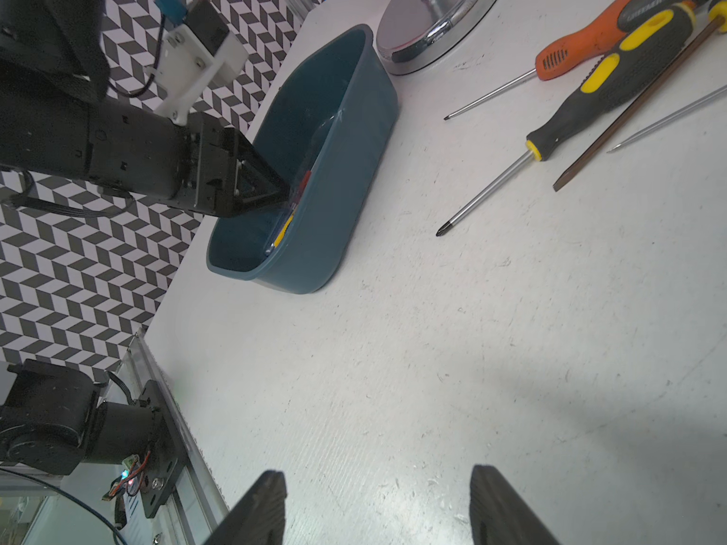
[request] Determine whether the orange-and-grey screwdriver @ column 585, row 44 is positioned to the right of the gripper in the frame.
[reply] yes
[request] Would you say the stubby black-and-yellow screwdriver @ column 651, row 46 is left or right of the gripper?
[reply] right
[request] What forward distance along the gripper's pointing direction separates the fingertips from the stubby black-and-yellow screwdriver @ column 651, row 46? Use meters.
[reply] around 0.126 m
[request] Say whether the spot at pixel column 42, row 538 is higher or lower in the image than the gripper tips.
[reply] lower
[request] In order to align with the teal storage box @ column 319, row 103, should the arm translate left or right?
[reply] left
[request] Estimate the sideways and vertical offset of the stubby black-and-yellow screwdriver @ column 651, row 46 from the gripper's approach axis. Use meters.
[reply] right: 0.140 m and up: 0.121 m
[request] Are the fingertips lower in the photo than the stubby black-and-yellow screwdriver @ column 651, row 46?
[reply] yes
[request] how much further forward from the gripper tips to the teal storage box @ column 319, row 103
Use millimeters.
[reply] around 360 mm
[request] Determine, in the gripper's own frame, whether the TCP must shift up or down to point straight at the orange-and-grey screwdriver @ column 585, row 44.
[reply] up
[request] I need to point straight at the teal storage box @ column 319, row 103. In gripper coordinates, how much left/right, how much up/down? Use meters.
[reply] left: 0.045 m and up: 0.111 m
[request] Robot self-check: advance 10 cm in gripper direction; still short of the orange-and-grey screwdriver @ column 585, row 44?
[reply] yes
